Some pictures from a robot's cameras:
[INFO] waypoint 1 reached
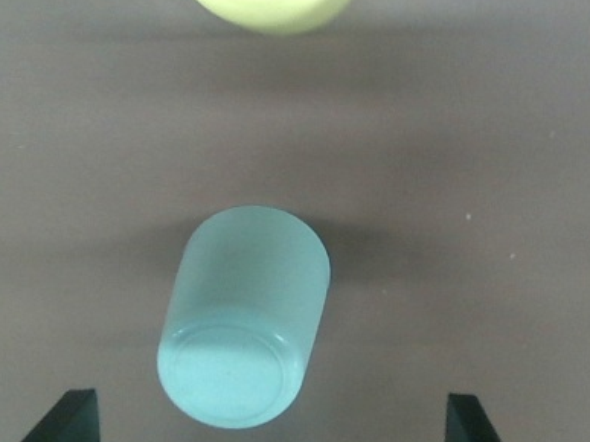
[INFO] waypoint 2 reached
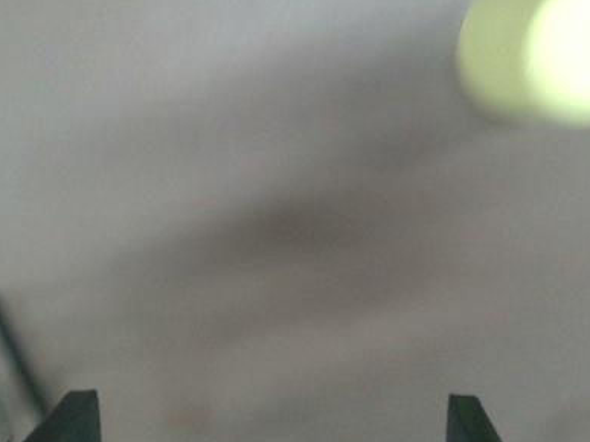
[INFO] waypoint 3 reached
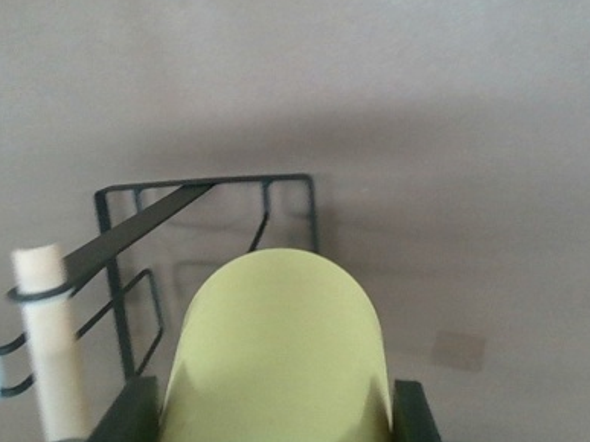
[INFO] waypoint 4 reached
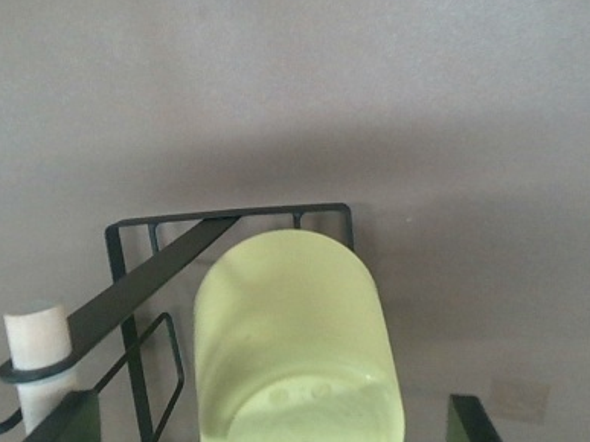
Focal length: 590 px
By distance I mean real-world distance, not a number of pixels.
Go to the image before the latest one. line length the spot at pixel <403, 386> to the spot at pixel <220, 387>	5 centimetres
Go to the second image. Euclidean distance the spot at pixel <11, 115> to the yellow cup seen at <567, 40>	28 centimetres
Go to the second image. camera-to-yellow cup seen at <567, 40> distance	22 centimetres
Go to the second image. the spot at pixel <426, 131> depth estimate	32 centimetres
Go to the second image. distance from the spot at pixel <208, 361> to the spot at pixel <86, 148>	15 centimetres
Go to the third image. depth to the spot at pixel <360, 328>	17 centimetres
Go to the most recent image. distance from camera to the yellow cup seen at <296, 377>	16 centimetres
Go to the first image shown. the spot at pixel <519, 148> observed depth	27 centimetres
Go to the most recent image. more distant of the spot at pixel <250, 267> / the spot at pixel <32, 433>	the spot at pixel <250, 267>
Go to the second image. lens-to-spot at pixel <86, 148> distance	33 centimetres
